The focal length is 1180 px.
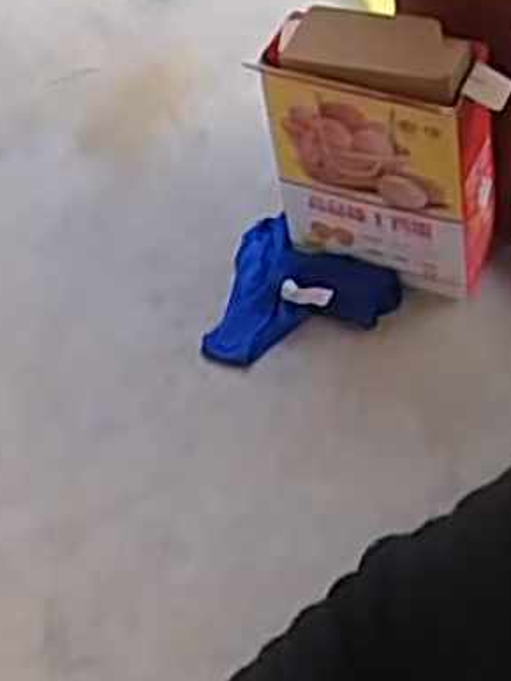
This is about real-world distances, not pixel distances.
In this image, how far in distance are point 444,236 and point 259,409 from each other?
1.252 ft

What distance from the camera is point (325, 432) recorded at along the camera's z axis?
1.736 meters

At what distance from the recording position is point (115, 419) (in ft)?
5.977

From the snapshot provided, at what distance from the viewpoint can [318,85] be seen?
1.618m

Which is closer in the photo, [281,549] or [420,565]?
[420,565]

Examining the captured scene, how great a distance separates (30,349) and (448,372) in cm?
69.6

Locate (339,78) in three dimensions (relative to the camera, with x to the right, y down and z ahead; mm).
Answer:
(114, -358, 1594)

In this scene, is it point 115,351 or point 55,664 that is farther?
point 115,351

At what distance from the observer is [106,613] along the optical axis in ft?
5.138

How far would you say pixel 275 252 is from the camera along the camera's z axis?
1932 millimetres

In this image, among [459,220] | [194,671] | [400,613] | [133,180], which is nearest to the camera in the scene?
[400,613]

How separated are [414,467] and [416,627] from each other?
120.8cm

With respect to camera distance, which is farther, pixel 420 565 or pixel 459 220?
pixel 459 220

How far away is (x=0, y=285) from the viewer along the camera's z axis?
6.776 ft

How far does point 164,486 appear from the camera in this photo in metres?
1.765

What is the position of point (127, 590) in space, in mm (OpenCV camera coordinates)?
(-168, 330, 1598)

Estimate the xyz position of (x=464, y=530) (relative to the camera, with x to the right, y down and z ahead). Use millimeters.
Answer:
(68, 62, 389)

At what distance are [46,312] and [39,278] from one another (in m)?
0.082

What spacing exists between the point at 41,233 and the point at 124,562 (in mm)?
719

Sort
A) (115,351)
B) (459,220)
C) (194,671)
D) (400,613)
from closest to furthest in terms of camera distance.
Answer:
(400,613), (194,671), (459,220), (115,351)

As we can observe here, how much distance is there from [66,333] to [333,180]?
1.774 feet

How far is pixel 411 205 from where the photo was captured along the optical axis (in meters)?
1.715

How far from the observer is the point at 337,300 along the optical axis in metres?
1.864
